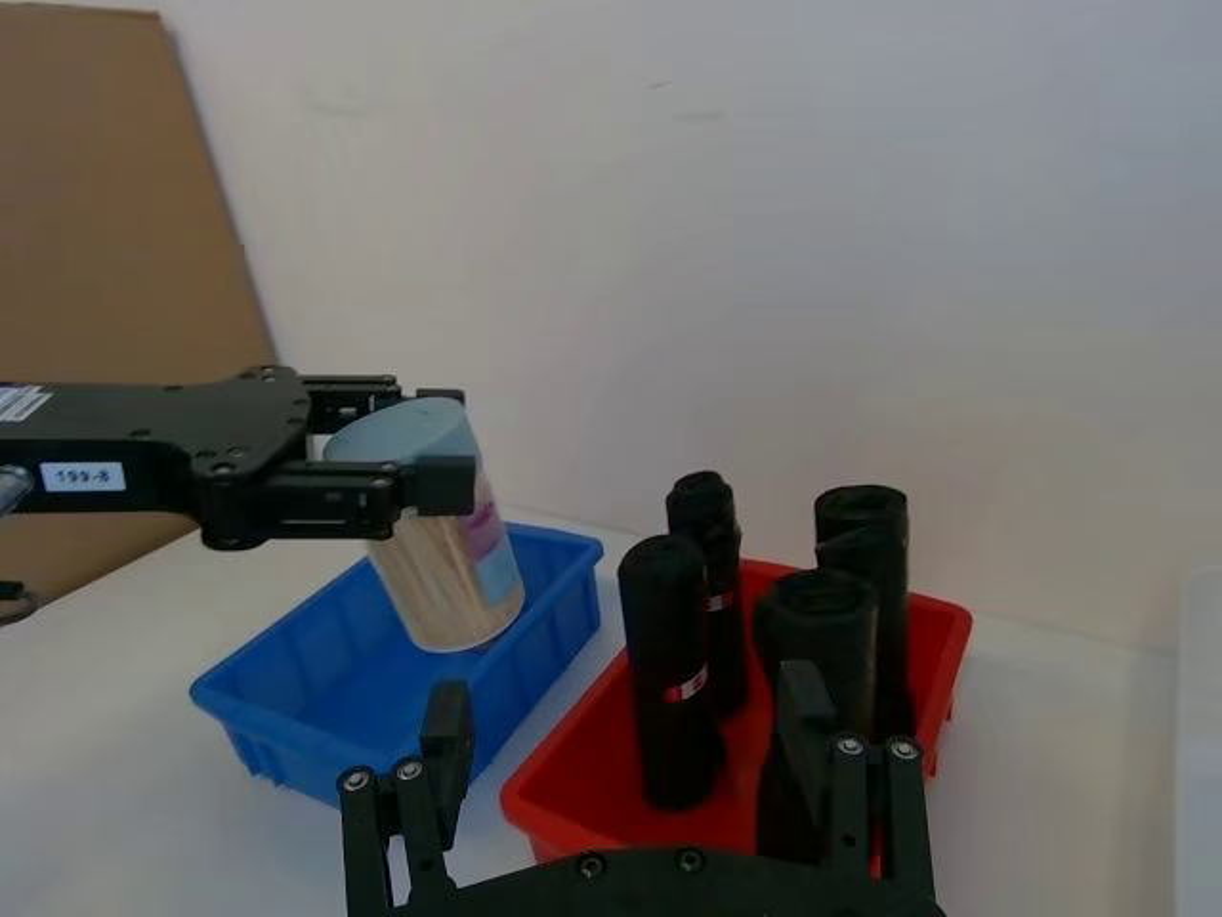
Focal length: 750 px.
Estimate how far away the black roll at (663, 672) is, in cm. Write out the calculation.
True size ≈ 3.7 cm
Opposite edges: (632, 676), (706, 668)
Size in the image = √((706 − 632)² + (676 − 668)²) = 74 px
Distance from the camera = focal length × true size / size in the image = 750 × 3.7 / 74 = 37.5 cm
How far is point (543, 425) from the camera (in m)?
0.70
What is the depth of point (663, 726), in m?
0.39
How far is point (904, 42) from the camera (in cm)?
41.5
